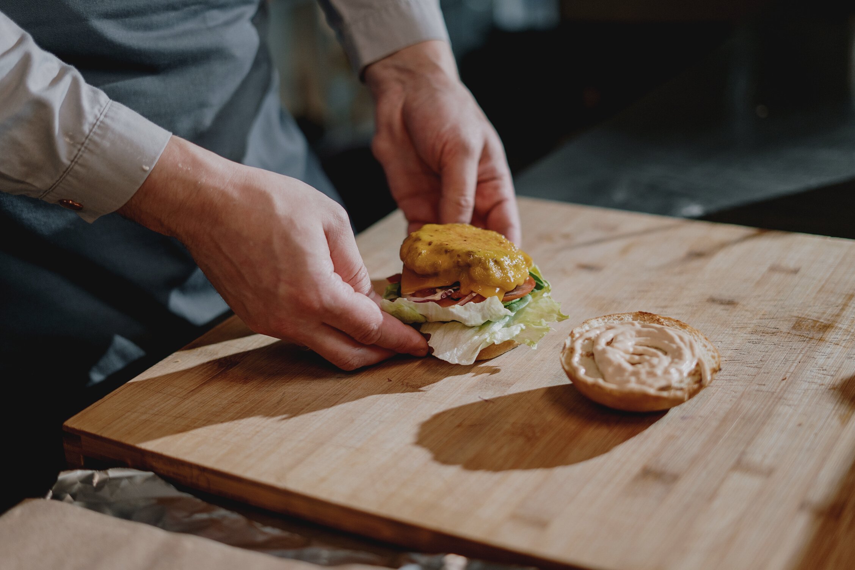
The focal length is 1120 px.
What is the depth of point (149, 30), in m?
0.839
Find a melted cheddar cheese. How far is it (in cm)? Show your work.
Position in the image: (461, 260)
Edges: (401, 255), (531, 265)
Size in the image = sqrt((531 - 401)^2 + (265 - 255)^2) = 130 px
Physical size: about 9.1 cm
Depth = focal length * physical size / size in the image = 1120 * 9.1 / 130 = 78.4 cm
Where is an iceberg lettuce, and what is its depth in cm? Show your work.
Position in the image: (494, 332)
Edges: (431, 347), (559, 311)
Size in the image = sqrt((559 - 431)^2 + (347 - 311)^2) = 133 px
Physical size: about 9.2 cm
Depth = focal length * physical size / size in the image = 1120 * 9.2 / 133 = 77.5 cm
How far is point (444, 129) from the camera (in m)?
0.898
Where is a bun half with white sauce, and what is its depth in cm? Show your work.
Position in the image: (638, 360)
Edges: (561, 357), (720, 366)
Size in the image = sqrt((720 - 561)^2 + (366 - 357)^2) = 159 px
Physical size: about 10.0 cm
Depth = focal length * physical size / size in the image = 1120 * 10.0 / 159 = 70.4 cm
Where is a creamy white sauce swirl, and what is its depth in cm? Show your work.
Position in the image: (637, 354)
Edges: (574, 351), (703, 361)
Size in the image = sqrt((703 - 574)^2 + (361 - 351)^2) = 129 px
Physical size: about 8.2 cm
Depth = focal length * physical size / size in the image = 1120 * 8.2 / 129 = 71.2 cm
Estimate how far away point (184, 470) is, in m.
0.680
